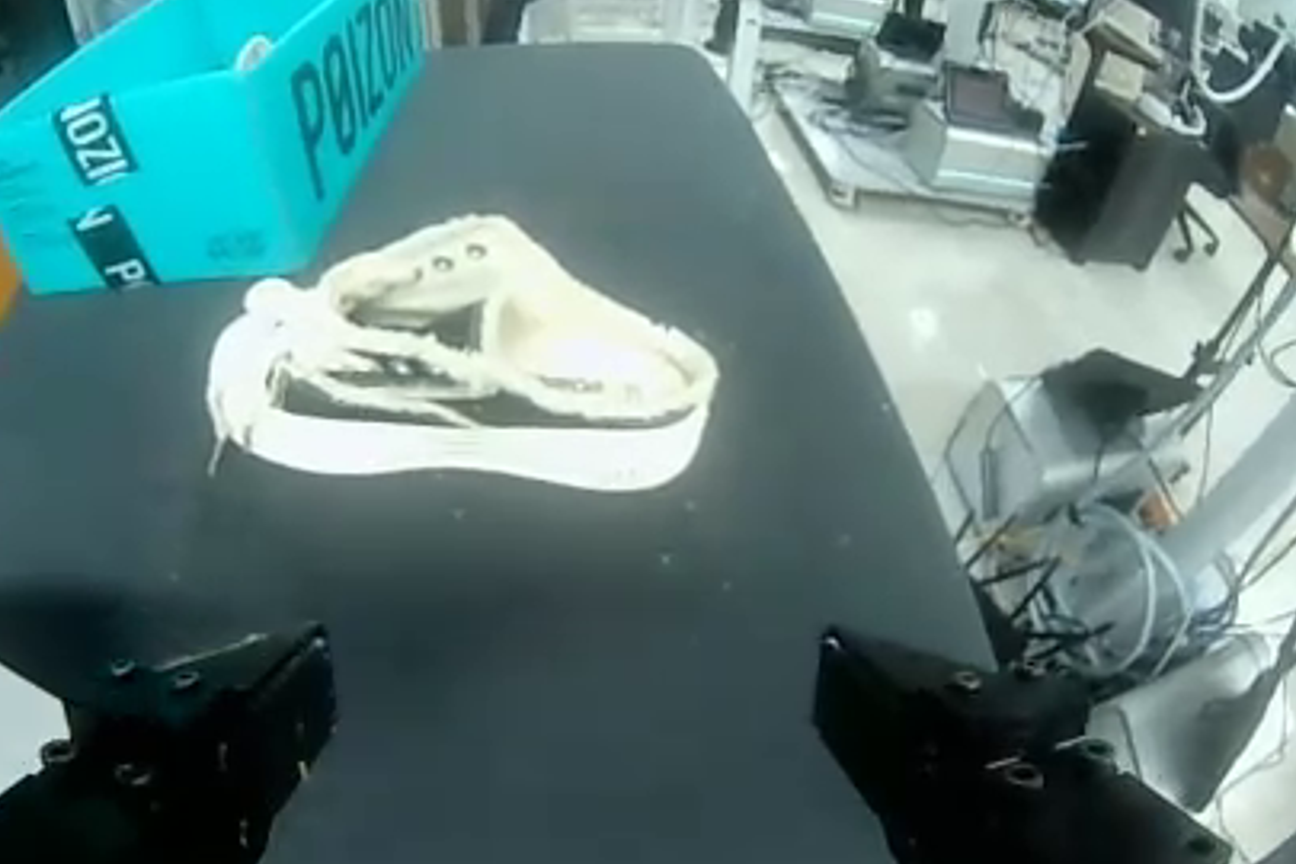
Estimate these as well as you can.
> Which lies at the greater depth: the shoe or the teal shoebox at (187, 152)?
The teal shoebox is more distant.
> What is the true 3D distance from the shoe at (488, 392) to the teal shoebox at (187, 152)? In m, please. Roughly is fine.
That's roughly 0.27 m.
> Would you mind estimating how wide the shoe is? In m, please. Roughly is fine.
Maybe 0.12 m.
